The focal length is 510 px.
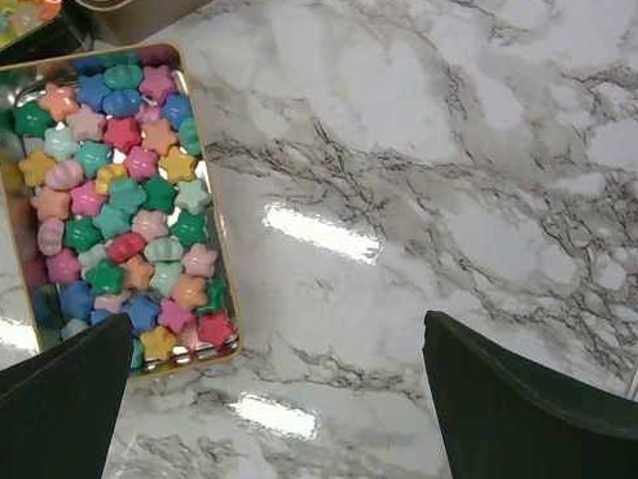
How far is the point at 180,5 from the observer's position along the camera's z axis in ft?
1.064

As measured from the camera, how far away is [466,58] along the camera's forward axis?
37.4cm

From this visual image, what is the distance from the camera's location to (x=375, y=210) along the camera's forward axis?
0.362 m

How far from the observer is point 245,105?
0.348 metres

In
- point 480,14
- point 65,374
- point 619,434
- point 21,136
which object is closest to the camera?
point 619,434

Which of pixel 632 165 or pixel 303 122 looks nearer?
pixel 303 122

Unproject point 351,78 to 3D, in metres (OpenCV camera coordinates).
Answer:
(0.022, -0.112, 0.360)

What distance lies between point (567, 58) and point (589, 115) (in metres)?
0.045

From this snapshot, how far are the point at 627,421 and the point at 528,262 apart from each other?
329mm

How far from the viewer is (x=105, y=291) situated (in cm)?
30.3

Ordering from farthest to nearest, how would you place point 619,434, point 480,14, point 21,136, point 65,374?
point 480,14 > point 21,136 > point 65,374 > point 619,434

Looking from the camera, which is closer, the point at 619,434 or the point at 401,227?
the point at 619,434

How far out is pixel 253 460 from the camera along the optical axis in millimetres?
347

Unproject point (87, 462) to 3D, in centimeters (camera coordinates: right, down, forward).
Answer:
(-5.4, 5.2, 11.3)

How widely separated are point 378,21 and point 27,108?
0.790ft

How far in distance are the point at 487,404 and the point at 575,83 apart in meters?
0.358

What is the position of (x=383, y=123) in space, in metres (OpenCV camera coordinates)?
(0.045, -0.081, 0.364)

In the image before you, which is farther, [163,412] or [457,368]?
[163,412]

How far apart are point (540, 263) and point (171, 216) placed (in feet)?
0.878

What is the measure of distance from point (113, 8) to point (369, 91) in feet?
0.565

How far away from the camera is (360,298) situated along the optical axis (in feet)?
1.182

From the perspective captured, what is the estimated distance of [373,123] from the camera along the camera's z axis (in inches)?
14.27

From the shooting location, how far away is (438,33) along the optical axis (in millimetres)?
370
